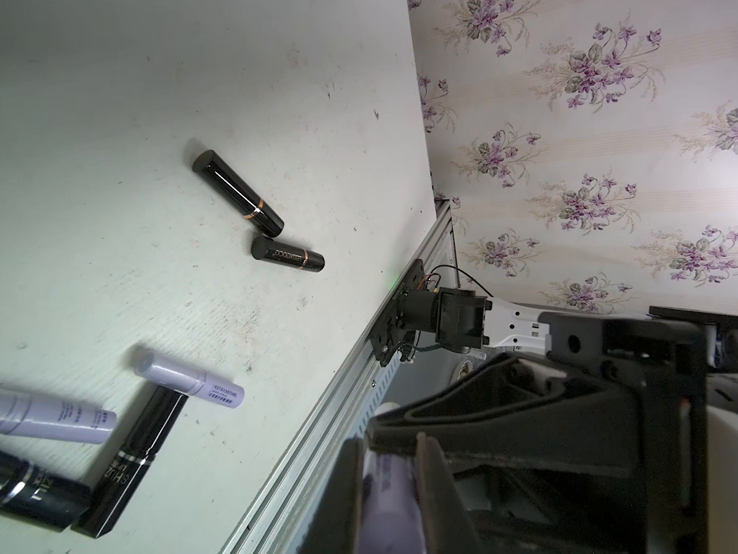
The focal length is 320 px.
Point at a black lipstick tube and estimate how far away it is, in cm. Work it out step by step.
Pixel: (117, 485)
Endpoints: (116, 454), (146, 472)
Span in the image = sqrt((146 - 116)^2 + (472 - 454)^2) = 35 px
Physical span ≈ 2.0 cm
Depth = focal length * physical span / span in the image = 320 * 2.0 / 35 = 18.3 cm
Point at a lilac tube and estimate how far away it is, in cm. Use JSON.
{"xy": [76, 426], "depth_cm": 16.9}
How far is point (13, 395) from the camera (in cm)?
15.2
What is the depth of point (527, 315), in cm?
43.8
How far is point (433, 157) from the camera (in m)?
0.730
